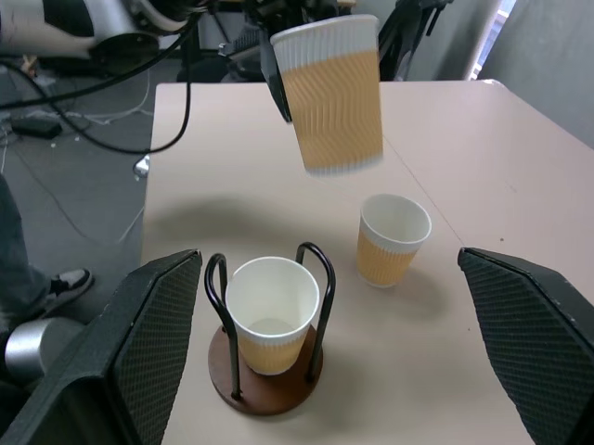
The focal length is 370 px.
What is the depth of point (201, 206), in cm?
47.1
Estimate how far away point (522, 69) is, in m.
1.12
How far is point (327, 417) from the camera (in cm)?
30.5
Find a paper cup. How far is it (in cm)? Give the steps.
Position in the image: (327, 57)
Opposite edges: (321, 20), (358, 167)
Apparent size = √((358 − 321)² + (167 − 20)²) = 152 px
Real size ≈ 9.1 cm
Distance = focal length × real size / apparent size = 370 × 9.1 / 152 = 22.2 cm
